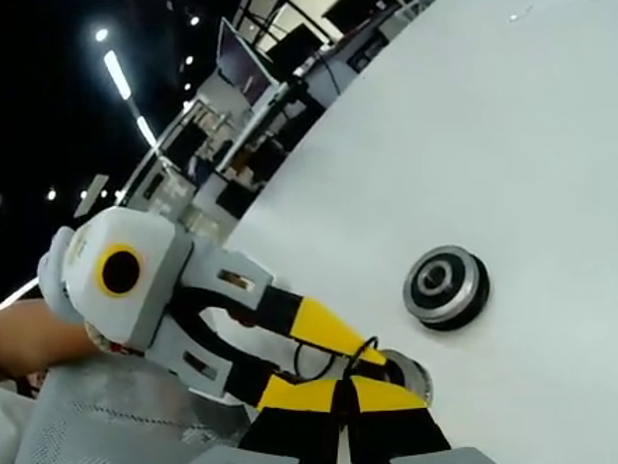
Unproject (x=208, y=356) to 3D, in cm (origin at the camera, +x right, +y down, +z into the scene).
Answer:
(-5.4, 6.4, 13.8)

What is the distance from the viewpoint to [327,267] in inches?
10.02

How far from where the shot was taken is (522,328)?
103 mm

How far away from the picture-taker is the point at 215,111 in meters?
4.319

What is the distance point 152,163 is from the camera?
4.428 meters

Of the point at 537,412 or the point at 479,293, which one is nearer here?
the point at 537,412

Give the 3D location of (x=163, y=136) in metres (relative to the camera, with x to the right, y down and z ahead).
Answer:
(-2.461, -1.557, 4.331)

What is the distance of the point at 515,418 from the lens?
3.18 inches

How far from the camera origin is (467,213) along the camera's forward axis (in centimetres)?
17.0

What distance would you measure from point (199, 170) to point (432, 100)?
351.8 centimetres

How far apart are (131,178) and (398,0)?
4.675 metres

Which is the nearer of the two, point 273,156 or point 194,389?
point 194,389

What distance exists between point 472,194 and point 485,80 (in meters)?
0.164

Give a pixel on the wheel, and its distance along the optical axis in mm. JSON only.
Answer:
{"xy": [409, 374], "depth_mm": 119}

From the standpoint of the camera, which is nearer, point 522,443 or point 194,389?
point 522,443

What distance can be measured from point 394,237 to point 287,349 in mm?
122

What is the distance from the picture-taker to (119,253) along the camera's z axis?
0.123m

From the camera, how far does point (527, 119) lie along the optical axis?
0.167 metres
